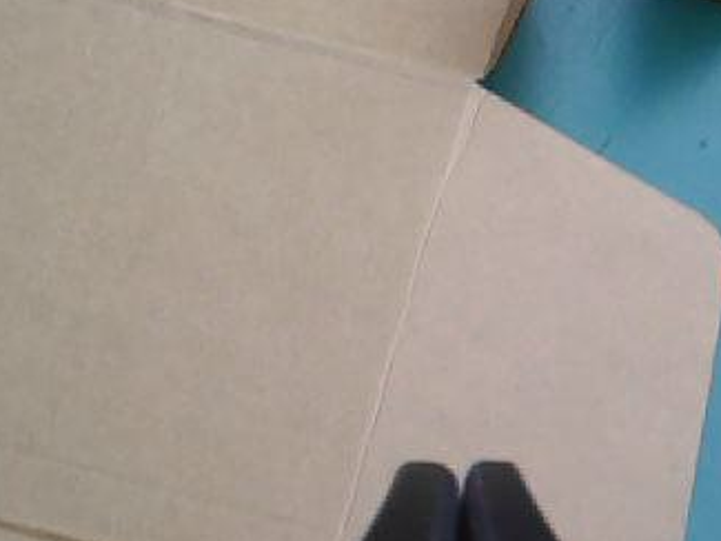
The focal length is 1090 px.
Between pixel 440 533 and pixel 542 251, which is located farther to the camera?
pixel 542 251

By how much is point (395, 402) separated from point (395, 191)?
80 millimetres

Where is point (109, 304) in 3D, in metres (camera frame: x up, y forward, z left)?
(-0.011, 0.359, 0.080)

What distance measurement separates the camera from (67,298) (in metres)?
0.359

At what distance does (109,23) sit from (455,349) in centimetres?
18.3

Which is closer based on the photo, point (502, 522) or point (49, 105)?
point (502, 522)

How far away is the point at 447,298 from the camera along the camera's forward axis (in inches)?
14.24

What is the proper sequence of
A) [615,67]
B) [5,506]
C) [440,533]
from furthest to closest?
1. [615,67]
2. [5,506]
3. [440,533]

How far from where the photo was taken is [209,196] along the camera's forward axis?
1.246 ft

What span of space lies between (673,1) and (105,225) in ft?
0.782

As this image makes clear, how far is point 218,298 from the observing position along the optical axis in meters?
0.360

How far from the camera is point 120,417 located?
13.37 inches

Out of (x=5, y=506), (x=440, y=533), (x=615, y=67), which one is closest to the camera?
(x=440, y=533)

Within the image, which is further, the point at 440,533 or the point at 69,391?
the point at 69,391

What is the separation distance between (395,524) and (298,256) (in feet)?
0.884

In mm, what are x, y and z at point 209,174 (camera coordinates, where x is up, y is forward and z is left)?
(34, 385, 52)

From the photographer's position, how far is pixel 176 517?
324 mm

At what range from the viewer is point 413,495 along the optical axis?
10.8 cm

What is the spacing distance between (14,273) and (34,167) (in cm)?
4.2

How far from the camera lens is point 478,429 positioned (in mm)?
339

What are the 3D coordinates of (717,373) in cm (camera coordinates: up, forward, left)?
(-3.4, 35.0, -11.6)

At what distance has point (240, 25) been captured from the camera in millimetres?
419

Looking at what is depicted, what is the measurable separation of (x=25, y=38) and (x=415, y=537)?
35.6 centimetres
